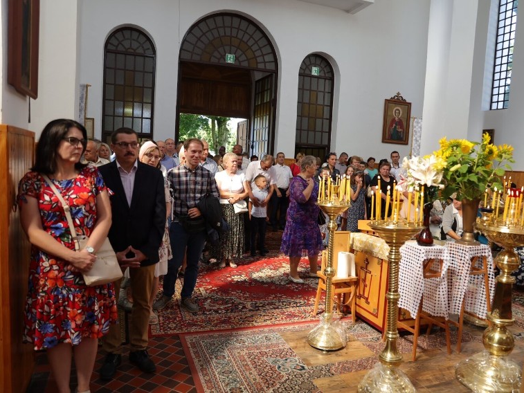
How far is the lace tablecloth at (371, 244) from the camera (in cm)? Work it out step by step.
Edge pixels: (349, 238), (389, 250)
Actual size ≈ 39.6 cm
Size in pixels = √((389 - 349)² + (250 - 238)²) = 42 px
Focal length ≈ 430 px
Depth = focal length × actual size / size in pixels = 430 × 39.6 / 42 = 405.4 cm
